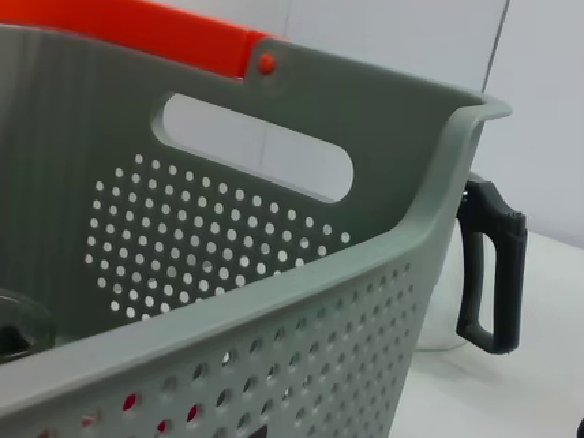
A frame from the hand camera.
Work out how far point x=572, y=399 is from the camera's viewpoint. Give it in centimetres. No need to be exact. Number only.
53

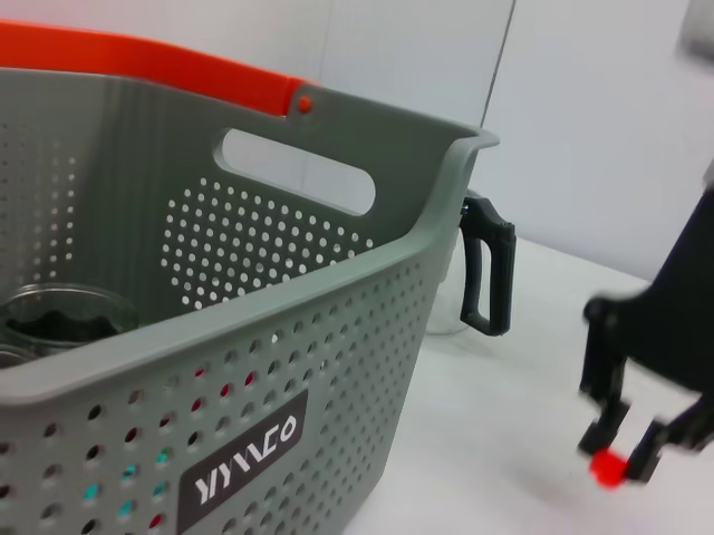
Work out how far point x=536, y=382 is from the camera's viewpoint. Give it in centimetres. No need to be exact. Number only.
52

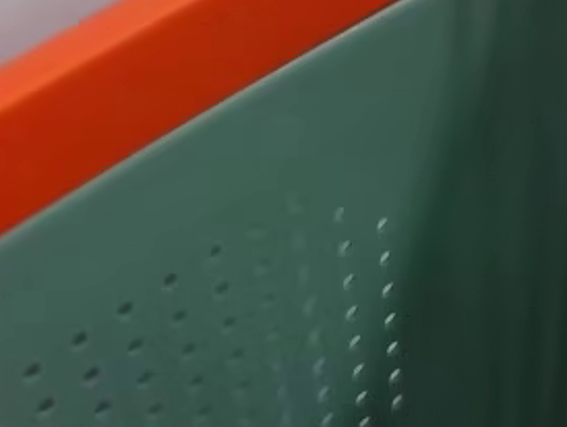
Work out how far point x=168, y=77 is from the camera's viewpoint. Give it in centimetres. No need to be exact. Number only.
20

